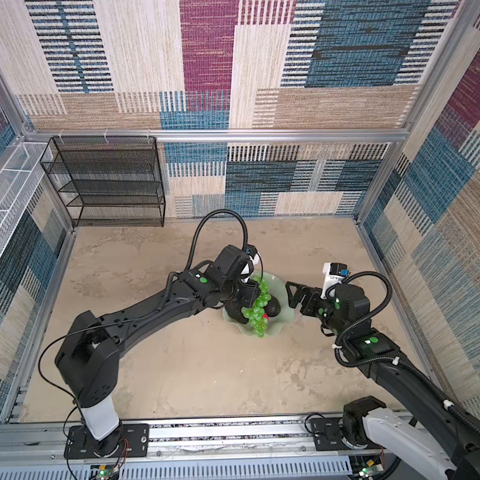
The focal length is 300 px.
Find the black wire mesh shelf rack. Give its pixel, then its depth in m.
(102, 181), 1.123 m
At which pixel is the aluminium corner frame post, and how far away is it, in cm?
(381, 186), 112.4 cm
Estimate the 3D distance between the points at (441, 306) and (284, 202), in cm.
61.5
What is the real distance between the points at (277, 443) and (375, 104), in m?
0.991
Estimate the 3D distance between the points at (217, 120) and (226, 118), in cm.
2.7
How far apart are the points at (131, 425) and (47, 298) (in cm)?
55.1
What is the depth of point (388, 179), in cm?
109.0
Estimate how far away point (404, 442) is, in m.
0.548
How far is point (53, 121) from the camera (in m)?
0.935
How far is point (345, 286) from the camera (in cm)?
65.2
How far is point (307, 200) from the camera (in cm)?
122.2
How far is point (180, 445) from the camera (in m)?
0.746
